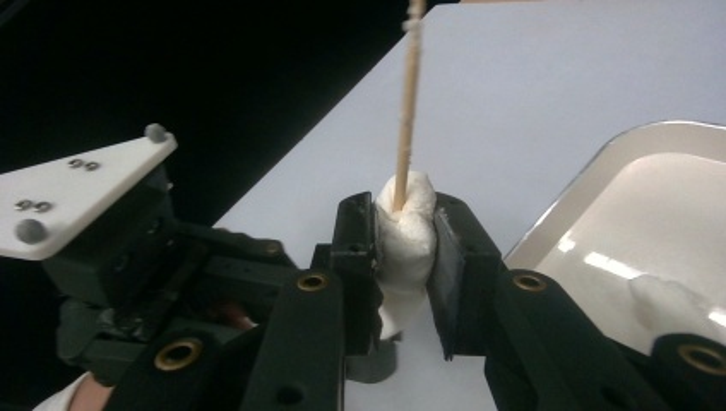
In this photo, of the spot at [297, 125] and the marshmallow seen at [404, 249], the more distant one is the spot at [297, 125].
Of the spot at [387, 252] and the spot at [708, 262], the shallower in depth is the spot at [387, 252].
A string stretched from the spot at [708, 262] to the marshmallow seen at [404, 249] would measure 6.4 inches.
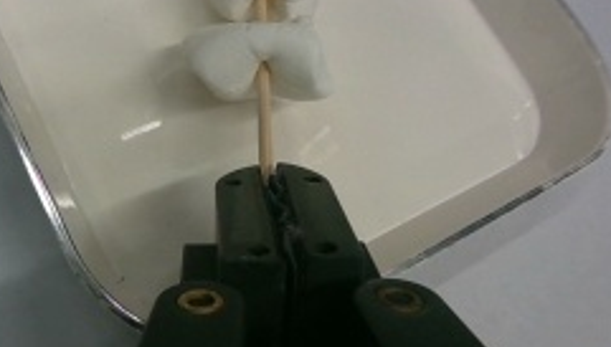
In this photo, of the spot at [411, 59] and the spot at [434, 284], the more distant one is the spot at [411, 59].
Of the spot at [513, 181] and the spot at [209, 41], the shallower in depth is the spot at [209, 41].
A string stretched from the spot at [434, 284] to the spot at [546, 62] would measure 3.0 inches.
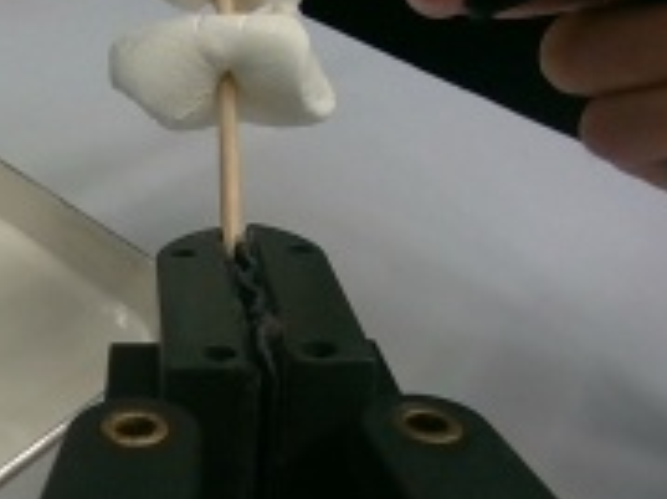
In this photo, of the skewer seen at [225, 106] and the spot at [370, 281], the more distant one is the spot at [370, 281].
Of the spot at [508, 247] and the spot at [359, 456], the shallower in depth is the spot at [359, 456].
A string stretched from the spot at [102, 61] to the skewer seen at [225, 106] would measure 13.5 inches.
